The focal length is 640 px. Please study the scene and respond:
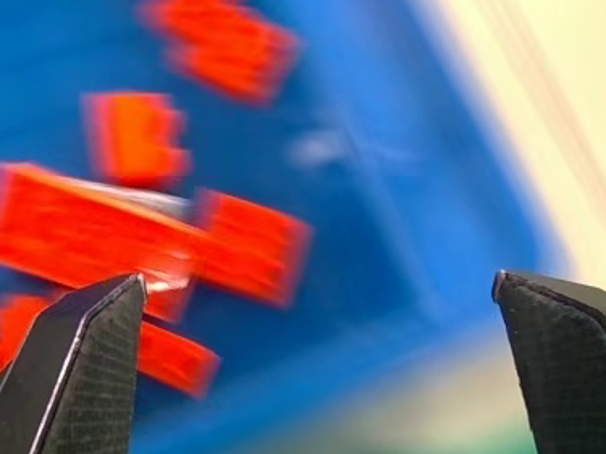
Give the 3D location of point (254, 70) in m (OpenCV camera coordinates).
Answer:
(-0.018, -0.057, 0.235)

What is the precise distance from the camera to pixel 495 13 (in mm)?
289

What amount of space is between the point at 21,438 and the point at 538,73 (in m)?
0.275

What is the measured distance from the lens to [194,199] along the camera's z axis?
0.213 meters

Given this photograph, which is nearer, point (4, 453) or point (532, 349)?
point (4, 453)

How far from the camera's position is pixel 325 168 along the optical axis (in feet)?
0.752

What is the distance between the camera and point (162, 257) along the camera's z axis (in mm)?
195

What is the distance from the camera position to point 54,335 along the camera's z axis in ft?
0.234

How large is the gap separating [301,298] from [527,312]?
0.384 feet

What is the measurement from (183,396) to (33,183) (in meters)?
0.080

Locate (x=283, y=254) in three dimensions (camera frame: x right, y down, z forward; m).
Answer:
(-0.007, 0.009, 0.209)

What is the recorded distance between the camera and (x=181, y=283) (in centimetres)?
19.7

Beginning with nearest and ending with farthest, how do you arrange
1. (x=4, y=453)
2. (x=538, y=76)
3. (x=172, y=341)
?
(x=4, y=453) → (x=172, y=341) → (x=538, y=76)

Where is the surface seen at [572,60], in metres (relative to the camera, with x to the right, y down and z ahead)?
(0.118, -0.073, 0.298)

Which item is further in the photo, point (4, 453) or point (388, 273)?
point (388, 273)

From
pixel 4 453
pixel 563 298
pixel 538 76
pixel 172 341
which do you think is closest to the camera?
pixel 4 453

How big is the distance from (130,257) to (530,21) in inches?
8.31

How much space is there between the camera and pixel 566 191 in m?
0.266

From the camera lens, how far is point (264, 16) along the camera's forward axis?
245 millimetres

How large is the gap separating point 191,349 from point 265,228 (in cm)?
4.7

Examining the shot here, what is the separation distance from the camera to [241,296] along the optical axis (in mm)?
203

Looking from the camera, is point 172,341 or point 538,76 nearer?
point 172,341

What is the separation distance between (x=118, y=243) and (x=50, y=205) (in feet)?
0.078
